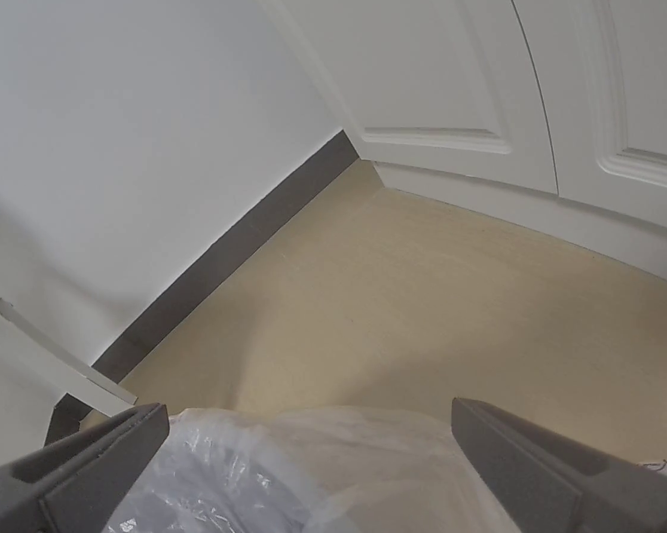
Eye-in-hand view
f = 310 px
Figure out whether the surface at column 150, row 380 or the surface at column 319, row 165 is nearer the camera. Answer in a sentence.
Looking at the surface at column 319, row 165 and the surface at column 150, row 380, the camera sits closer to the surface at column 150, row 380.
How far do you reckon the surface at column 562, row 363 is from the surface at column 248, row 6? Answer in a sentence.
The vector from the surface at column 562, row 363 to the surface at column 248, row 6 has a length of 0.859 m.
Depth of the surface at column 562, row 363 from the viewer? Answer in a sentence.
The surface at column 562, row 363 appears at a camera distance of 0.271 m.
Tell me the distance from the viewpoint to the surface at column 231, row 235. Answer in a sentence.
The camera is separated from the surface at column 231, row 235 by 0.742 m.
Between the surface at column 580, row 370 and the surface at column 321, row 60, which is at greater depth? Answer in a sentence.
Checking the surface at column 580, row 370 against the surface at column 321, row 60, the farther from the camera turns out to be the surface at column 321, row 60.
